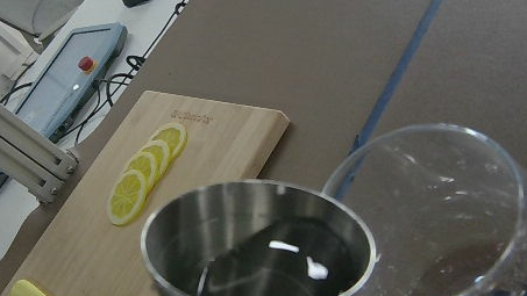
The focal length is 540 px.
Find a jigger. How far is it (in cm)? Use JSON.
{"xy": [292, 251], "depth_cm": 17.7}
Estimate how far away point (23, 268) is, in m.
0.600
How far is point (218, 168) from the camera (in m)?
0.507
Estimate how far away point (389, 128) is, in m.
0.436
